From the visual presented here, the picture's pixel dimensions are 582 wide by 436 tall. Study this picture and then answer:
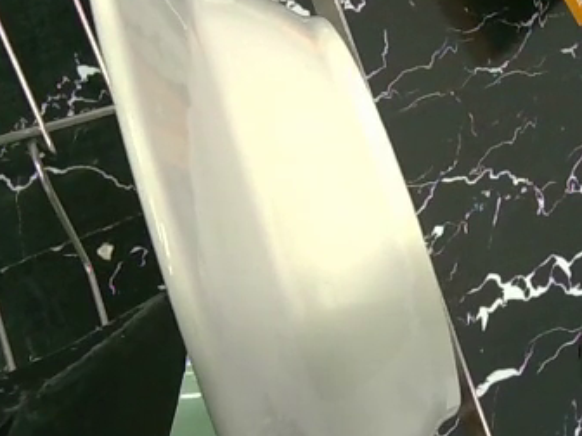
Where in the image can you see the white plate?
[278, 255]

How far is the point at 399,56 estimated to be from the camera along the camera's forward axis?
0.367 metres

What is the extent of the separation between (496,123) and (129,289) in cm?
22.8

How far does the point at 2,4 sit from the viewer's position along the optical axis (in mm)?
290

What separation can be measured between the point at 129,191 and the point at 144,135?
0.704 feet

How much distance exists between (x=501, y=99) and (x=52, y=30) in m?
0.244

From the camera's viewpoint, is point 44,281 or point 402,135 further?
point 402,135

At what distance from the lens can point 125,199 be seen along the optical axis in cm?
30.3

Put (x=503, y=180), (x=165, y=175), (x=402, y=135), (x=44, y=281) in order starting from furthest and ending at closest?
(x=503, y=180) > (x=402, y=135) > (x=44, y=281) > (x=165, y=175)

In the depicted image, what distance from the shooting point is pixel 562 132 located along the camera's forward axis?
414mm

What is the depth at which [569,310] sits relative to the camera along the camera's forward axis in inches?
15.94

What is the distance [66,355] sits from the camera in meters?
0.115

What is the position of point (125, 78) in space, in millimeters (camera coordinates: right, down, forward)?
(-22, -19, 96)

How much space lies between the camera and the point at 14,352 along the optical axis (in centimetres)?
28.2

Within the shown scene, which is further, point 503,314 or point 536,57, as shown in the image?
point 536,57

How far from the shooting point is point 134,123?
0.311 feet

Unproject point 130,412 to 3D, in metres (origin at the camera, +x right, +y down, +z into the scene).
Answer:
(-0.027, 0.034, 0.121)

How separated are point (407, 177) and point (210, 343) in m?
0.280
